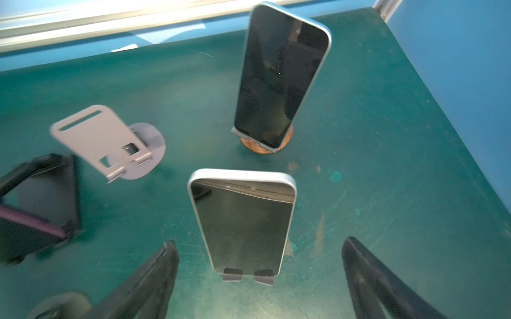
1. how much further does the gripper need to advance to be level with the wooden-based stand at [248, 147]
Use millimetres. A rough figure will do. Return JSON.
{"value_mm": 188}
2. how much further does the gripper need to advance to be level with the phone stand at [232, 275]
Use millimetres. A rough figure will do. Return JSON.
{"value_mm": 53}
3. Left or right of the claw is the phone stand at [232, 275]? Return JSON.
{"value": "left"}
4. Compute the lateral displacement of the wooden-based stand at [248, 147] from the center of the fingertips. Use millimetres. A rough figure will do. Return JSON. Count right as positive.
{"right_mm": -10}
